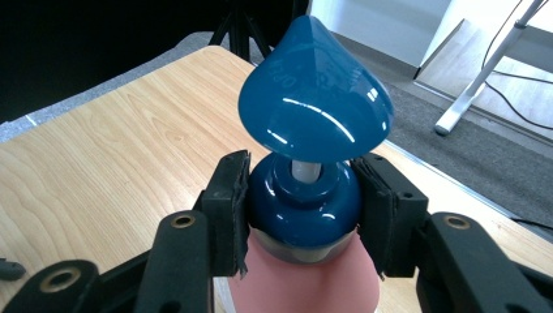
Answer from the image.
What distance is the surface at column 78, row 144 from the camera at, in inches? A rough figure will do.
The depth is 15 in.
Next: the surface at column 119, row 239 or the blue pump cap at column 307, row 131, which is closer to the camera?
Looks like the blue pump cap at column 307, row 131.
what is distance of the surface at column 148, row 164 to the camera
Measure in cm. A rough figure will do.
Roughly 37 cm.
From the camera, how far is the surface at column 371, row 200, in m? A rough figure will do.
About 0.08 m from the camera.
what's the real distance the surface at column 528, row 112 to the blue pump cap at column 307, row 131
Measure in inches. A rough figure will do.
The distance is about 74 in.
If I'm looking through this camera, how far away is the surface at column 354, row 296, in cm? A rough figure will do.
Maybe 9 cm.
